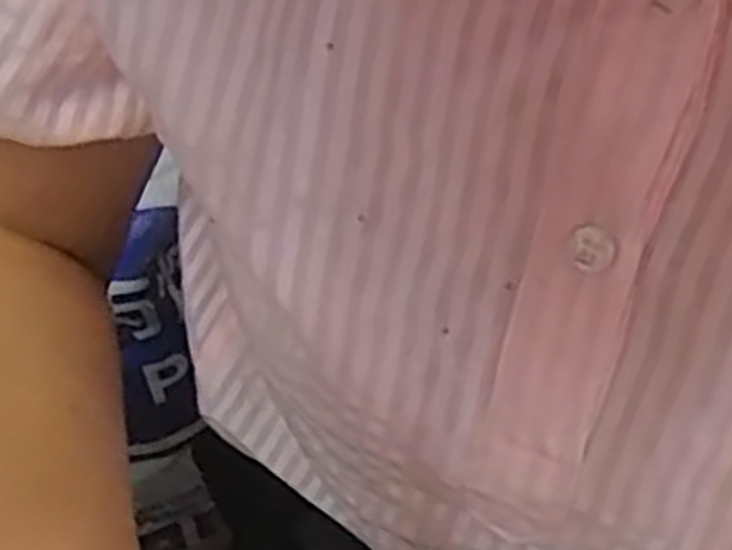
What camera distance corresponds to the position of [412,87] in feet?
0.780

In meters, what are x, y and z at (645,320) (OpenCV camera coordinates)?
(0.067, 0.011, 0.249)

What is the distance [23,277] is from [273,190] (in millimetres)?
128

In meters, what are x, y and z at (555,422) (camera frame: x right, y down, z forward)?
(0.049, 0.039, 0.263)

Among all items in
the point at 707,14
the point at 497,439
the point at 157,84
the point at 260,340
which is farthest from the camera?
the point at 260,340

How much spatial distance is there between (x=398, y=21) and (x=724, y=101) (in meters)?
0.073

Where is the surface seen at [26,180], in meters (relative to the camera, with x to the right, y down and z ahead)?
(-0.120, -0.033, 0.352)

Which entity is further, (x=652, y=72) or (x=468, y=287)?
(x=468, y=287)

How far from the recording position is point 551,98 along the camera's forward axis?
23.8cm

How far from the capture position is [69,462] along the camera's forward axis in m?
0.286

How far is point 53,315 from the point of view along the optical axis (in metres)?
0.323

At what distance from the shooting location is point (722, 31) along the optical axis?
0.219 metres

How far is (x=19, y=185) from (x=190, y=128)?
135 mm

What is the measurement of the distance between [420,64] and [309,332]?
7.1 centimetres

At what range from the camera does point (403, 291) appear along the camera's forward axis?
25.6 centimetres

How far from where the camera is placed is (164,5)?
236mm

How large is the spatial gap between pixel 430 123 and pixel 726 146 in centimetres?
6.6

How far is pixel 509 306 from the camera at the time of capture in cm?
25.8

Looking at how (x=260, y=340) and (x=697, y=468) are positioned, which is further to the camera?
(x=260, y=340)

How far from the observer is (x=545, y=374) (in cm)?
26.0

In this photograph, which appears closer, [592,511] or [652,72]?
[652,72]

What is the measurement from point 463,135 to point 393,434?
82mm

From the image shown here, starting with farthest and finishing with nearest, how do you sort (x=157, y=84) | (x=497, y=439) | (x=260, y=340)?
(x=260, y=340) → (x=497, y=439) → (x=157, y=84)
